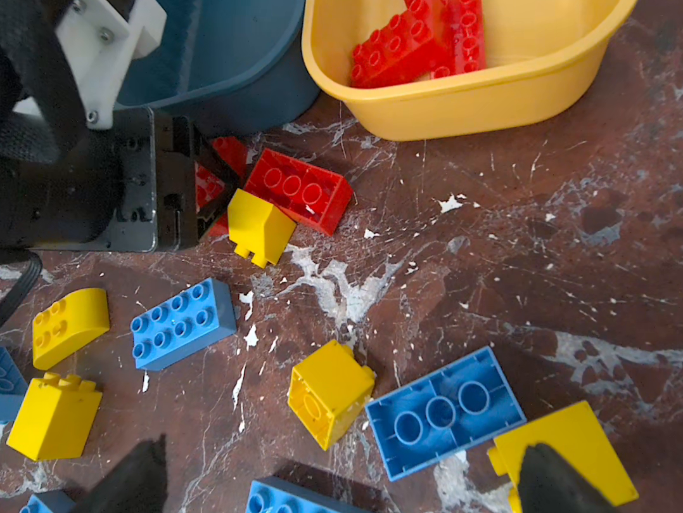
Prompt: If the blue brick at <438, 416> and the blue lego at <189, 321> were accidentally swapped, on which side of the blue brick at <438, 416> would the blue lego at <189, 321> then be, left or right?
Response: Right

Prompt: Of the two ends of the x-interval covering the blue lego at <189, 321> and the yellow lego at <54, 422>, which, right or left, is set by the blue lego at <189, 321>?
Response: Right

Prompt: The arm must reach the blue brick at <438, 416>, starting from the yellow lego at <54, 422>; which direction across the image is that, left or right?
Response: Right

